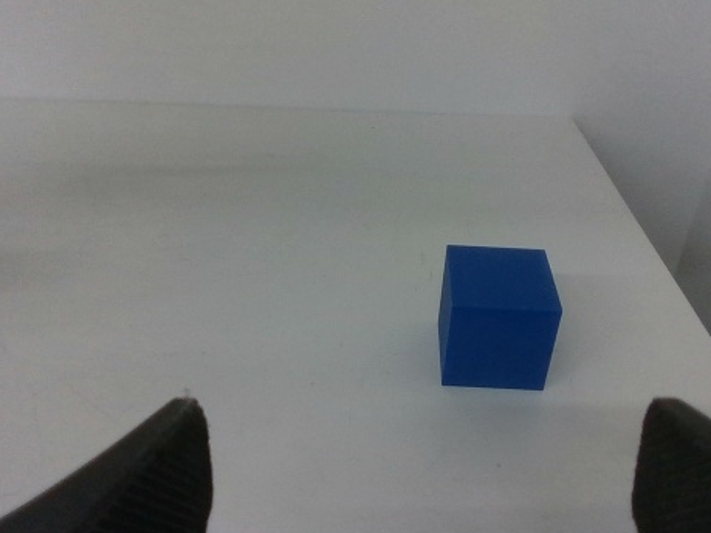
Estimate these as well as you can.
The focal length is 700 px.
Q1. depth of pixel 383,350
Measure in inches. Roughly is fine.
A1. ~14 inches

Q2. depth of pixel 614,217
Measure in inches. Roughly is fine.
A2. ~19 inches

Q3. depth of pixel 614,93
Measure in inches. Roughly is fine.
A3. ~24 inches

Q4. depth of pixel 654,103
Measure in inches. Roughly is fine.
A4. ~24 inches

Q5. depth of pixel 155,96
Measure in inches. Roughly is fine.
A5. ~24 inches

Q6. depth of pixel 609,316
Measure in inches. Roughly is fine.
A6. ~15 inches

